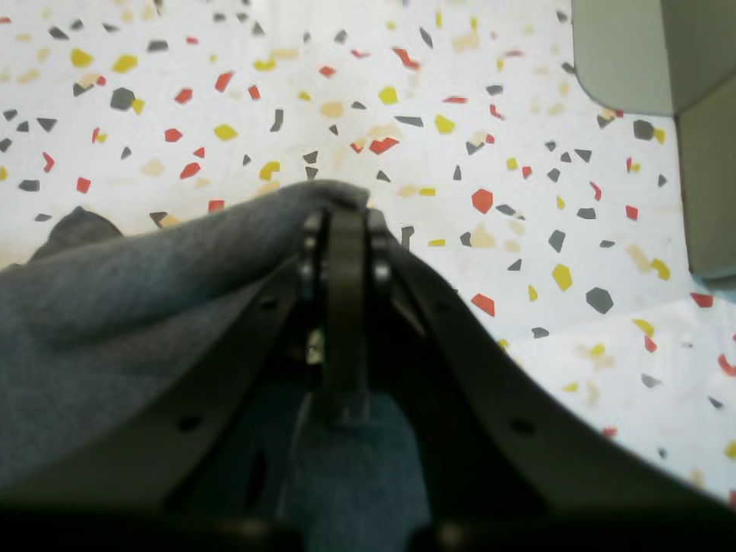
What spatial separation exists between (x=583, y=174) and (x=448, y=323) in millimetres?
213

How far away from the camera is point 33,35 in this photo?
23.8cm

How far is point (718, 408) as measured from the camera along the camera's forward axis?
8.90 inches

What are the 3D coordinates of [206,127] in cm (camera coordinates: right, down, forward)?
(-9.1, -8.4, 23.4)

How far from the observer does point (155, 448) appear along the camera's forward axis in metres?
0.053

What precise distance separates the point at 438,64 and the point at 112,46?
0.635ft

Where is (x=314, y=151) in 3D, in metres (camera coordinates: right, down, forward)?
(-0.030, -0.070, 0.237)

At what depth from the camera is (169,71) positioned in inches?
9.43

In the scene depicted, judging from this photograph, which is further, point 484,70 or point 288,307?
point 484,70

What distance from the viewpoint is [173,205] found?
0.224 meters

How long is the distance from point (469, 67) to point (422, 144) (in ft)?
0.200

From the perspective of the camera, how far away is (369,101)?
24.7cm

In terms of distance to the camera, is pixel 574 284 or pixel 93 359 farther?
pixel 574 284

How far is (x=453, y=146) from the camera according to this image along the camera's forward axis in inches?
9.66

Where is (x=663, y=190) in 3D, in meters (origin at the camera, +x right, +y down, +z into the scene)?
(0.173, -0.050, 0.251)

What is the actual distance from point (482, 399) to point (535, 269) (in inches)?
7.38

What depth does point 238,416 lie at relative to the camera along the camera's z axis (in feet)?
0.197

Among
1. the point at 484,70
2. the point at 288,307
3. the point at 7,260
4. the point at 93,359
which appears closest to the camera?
the point at 288,307

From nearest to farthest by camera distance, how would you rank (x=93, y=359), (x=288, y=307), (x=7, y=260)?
(x=288, y=307) → (x=93, y=359) → (x=7, y=260)

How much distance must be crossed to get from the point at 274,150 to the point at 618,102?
209 mm

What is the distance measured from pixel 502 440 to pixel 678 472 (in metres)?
0.226

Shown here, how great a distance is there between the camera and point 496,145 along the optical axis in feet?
0.814

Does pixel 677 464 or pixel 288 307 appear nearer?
pixel 288 307
